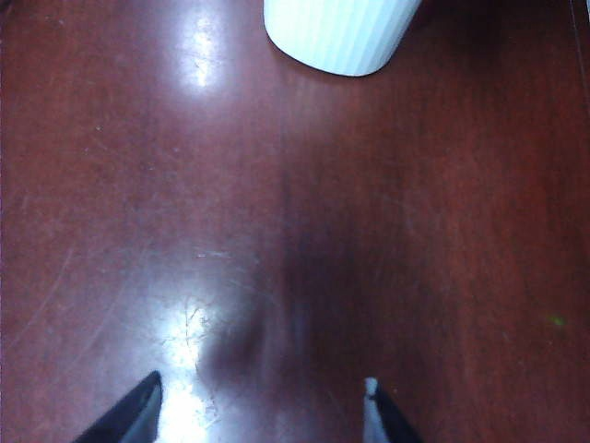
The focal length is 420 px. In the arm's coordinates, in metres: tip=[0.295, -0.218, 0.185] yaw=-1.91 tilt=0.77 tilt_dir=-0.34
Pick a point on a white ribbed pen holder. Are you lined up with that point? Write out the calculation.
White ribbed pen holder: pixel (345, 37)
Spot straight below the gripper: (283, 359)
Error right in the image ≈ 0.029 m
Error up in the image ≈ 0.165 m
Image right, in the arm's axes = (cos(yaw), sin(yaw)) = (cos(-1.91), sin(-1.91)) = (-0.333, -0.943)
Image up, in the arm's axes = (-sin(yaw), cos(yaw)) = (0.943, -0.333)
Move = error right × image right + error up × image up = 0.029 × (-0.333, -0.943) + 0.165 × (0.943, -0.333) = (0.146, -0.082) m
Target = tip + move = (0.295, -0.218) + (0.146, -0.082) = (0.441, -0.300) m
Distance to move = √(0.146² + (-0.082)²) = 0.167 m
Lined up (within 0.02 m)? 0.167 ≥ 0.02, so no
